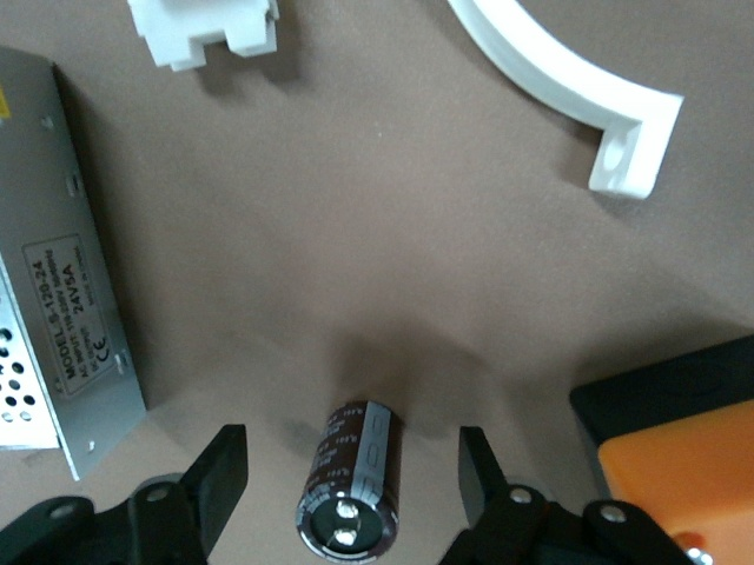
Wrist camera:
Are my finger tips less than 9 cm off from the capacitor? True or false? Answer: True.
